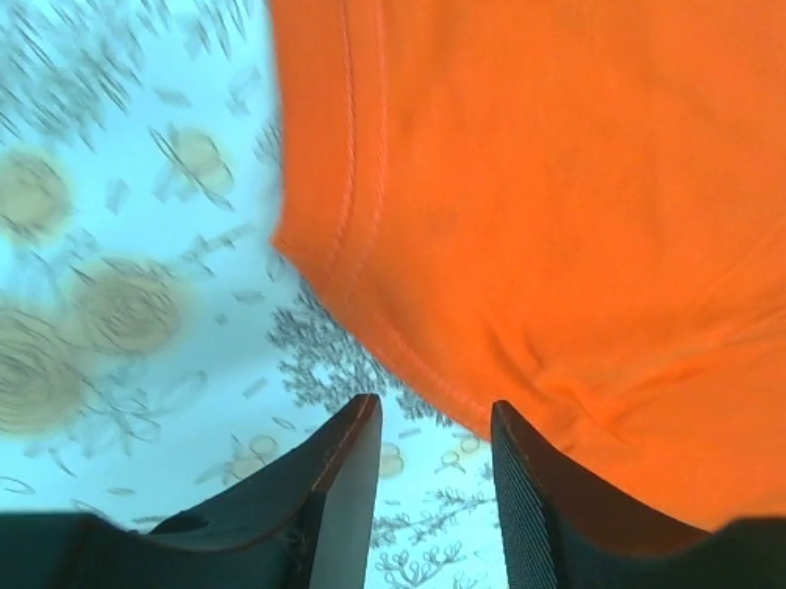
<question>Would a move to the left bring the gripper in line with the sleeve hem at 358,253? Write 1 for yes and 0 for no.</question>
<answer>1</answer>
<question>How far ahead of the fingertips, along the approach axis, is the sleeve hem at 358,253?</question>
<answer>Still 4.8 centimetres.</answer>
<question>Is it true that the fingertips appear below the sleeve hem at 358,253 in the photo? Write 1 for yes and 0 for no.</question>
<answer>1.</answer>
